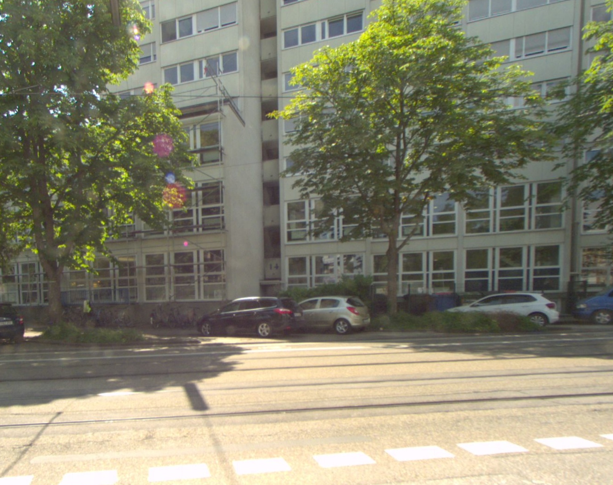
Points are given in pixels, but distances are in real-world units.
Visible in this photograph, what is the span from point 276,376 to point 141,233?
716 inches

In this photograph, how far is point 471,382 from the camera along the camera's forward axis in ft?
25.2

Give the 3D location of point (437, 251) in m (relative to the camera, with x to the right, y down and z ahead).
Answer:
(7.92, 0.83, 30.36)

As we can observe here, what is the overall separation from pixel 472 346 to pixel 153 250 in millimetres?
17086

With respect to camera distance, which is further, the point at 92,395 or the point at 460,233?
the point at 460,233

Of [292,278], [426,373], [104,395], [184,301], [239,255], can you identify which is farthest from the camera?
[292,278]

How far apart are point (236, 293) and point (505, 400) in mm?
18121

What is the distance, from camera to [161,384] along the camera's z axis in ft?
22.6

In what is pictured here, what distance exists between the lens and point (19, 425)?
4.33 meters

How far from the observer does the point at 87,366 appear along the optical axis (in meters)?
8.90

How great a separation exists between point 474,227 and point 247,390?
30.7 metres

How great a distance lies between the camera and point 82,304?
23800 mm

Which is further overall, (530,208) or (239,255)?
(530,208)

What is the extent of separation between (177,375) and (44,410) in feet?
9.75

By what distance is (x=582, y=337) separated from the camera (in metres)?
15.8

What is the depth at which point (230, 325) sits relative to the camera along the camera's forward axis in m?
15.5

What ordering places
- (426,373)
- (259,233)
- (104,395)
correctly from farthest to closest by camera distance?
(259,233)
(426,373)
(104,395)

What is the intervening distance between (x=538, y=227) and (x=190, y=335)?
24270 mm

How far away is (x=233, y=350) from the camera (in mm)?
12473

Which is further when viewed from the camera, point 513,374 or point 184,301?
point 184,301

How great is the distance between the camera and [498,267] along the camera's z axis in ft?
97.9

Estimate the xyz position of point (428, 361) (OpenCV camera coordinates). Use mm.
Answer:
(2607, 2683, 9993)

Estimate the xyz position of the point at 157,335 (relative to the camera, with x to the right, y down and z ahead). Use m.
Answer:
(-6.69, 3.99, 17.64)
